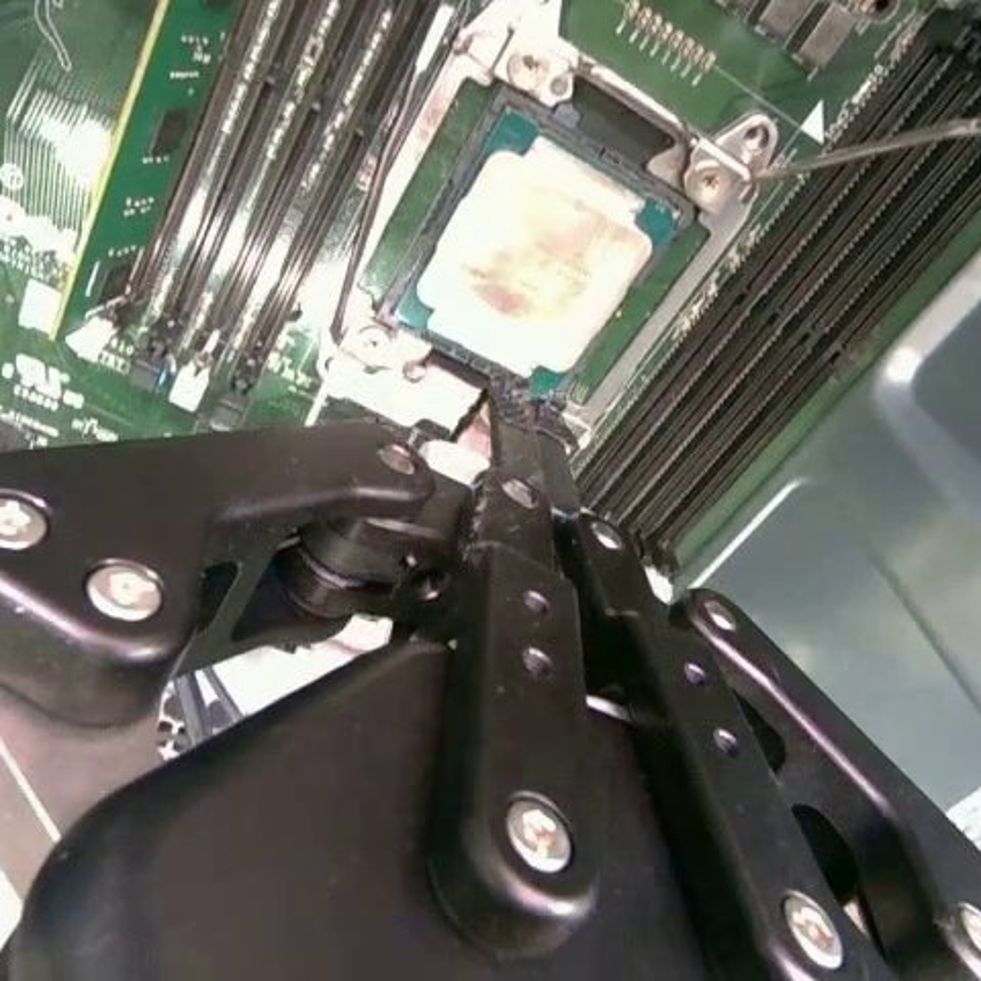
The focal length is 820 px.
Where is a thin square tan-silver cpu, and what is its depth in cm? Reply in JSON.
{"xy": [534, 250], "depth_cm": 18.0}
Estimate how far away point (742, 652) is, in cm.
11.1
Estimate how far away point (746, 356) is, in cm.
20.0
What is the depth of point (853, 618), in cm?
18.1
